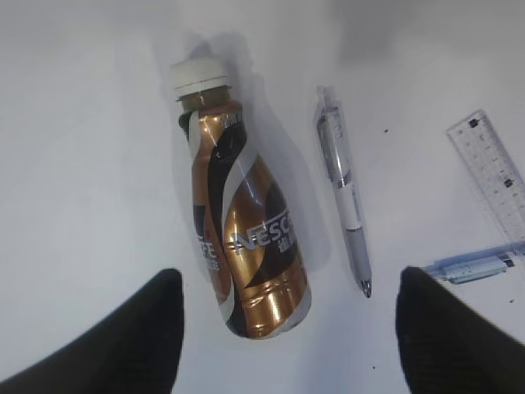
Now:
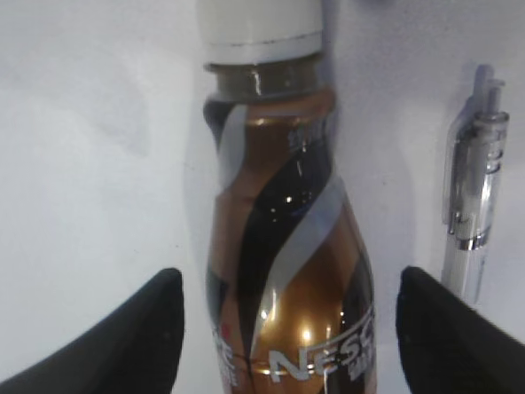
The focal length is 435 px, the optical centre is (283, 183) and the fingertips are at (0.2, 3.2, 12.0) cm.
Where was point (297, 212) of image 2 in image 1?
[232, 157]
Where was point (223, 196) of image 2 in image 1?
[195, 162]
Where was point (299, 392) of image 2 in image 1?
[252, 258]
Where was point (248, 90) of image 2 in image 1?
[198, 104]
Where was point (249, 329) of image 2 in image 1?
[219, 226]
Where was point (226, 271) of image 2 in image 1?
[202, 199]
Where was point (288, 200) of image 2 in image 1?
[226, 152]
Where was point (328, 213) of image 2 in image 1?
[249, 158]
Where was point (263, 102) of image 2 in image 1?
[206, 108]
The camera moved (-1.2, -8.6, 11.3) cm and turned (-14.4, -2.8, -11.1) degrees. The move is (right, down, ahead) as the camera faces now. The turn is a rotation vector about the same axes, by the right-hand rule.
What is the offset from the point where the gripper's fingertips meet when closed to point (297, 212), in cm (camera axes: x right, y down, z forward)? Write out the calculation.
In image 1: (232, 157)
Lens distortion: small
Corrected for the turn = (232, 157) rotated by (14.4, 2.8, 11.1) degrees = (269, 36)
Shift in y = 36 - 212 = -176 px
Pixels from centre = 36 - 183 = -147 px
Depth = (focal length * move down - pixels from centre * move ahead) / shift = (435 * (-8.6) - (-147) * 11.3) / (-176) = (-3741 - (-1661.1)) / (-176) = -2079.9 / (-176) = 11.8 cm
Right of the camera = (x - centre x) * depth / focal length = (297 - 283) * 11.8 / 435 = 0.4 cm
Down from the camera = (y - centre y) * depth / focal length = (212 - 183) * 11.8 / 435 = 0.8 cm
From the fingertips = (right, down, depth) - fingertips = (0.4, 0.8, 11.8) - (0.2, 3.2, 12.0) = (0.2, -2.4, -0.2) cm
Would closing now pinch that exact spot? no
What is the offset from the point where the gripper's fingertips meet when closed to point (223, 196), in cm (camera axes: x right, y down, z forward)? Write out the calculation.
In image 1: (195, 162)
Lens distortion: small
Corrected for the turn = (195, 162) rotated by (14.4, 2.8, 11.1) degrees = (230, 34)
Shift in y = 34 - 196 = -162 px
Pixels from centre = 34 - 183 = -149 px
Depth = (focal length * move down - pixels from centre * move ahead) / shift = (435 * (-8.6) - (-149) * 11.3) / (-162) = (-3741 - (-1683.7)) / (-162) = -2057.3 / (-162) = 12.7 cm
Right of the camera = (x - centre x) * depth / focal length = (223 - 283) * 12.7 / 435 = -1.8 cm
Down from the camera = (y - centre y) * depth / focal length = (196 - 183) * 12.7 / 435 = 0.4 cm
From the fingertips = (right, down, depth) - fingertips = (-1.8, 0.4, 12.7) - (0.2, 3.2, 12.0) = (-2.0, -2.8, 0.7) cm
Would closing now pinch that exact spot? no
